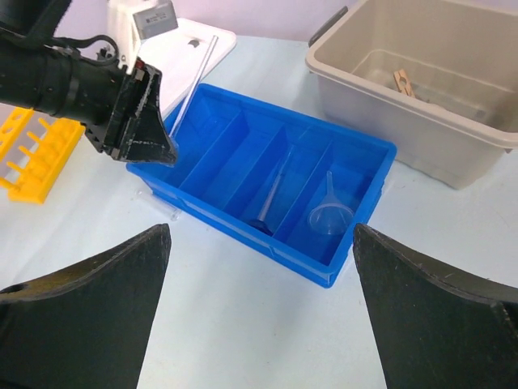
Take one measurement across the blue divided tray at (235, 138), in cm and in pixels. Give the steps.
True size ≈ 20.4 cm
Opposite edges: (226, 232), (291, 111)
Size in pixels = sqrt((291 - 226)^2 + (232 - 111)^2) = 137 px
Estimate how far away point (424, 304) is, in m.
0.08
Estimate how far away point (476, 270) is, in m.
0.40
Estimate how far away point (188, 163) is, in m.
0.56
